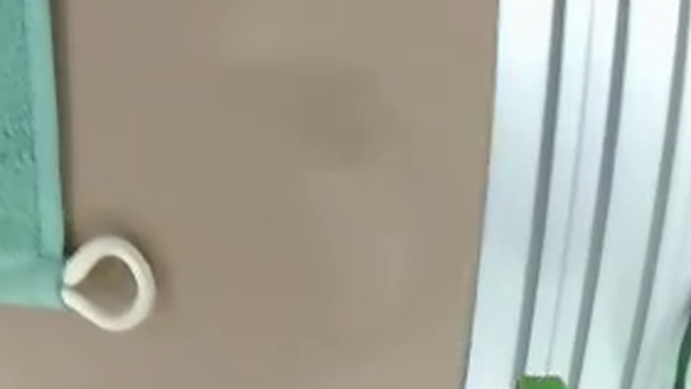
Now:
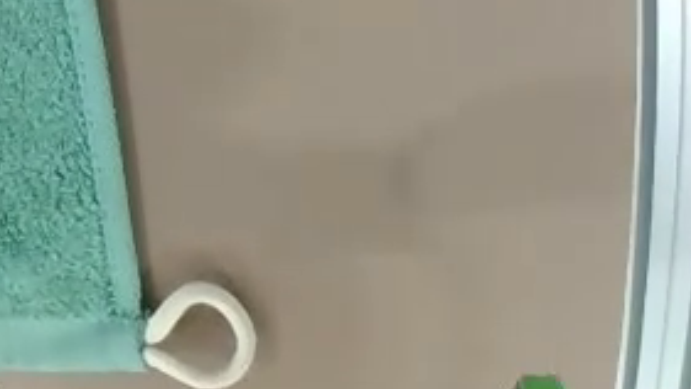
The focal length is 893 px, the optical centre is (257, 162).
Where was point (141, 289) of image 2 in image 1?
[64, 237]
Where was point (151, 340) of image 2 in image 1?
[68, 282]
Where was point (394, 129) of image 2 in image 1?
[281, 123]
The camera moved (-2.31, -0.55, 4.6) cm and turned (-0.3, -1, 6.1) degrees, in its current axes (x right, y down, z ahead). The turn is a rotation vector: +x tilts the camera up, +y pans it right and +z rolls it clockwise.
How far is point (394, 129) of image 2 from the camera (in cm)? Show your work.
In image 1: (281, 123)
Lens distortion: small
Corrected for the turn = (281, 123) rotated by (0.3, 1, -6.1) degrees = (292, 115)
Parallax in x = 292 − 394 = -102 px
Pixels from centre = 292 − 257 = 35 px
Depth = (focal length × move right − pixels from centre × move ahead) ÷ parallax = (893 × (-2.31) − 35 × 4.6) ÷ (-102) = (-2062.83 − 161) ÷ (-102) = -2223.83 ÷ (-102) = 21.8 cm
